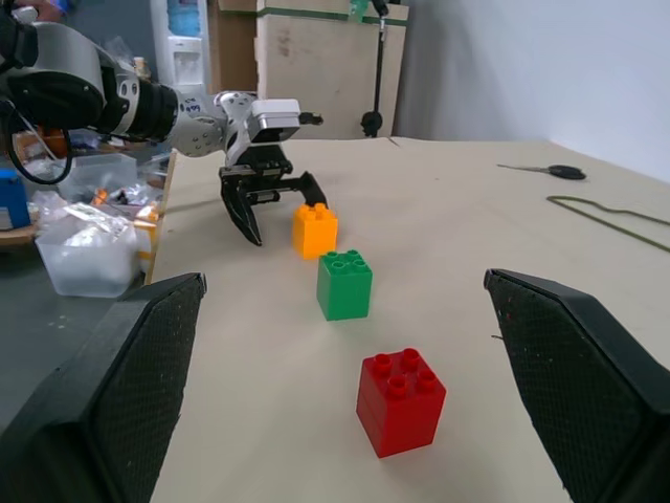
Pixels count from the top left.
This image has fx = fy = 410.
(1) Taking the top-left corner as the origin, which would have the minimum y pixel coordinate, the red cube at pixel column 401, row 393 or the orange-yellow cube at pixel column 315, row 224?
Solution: the orange-yellow cube
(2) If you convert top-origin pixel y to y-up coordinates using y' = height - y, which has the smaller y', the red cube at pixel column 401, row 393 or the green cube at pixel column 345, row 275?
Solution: the red cube
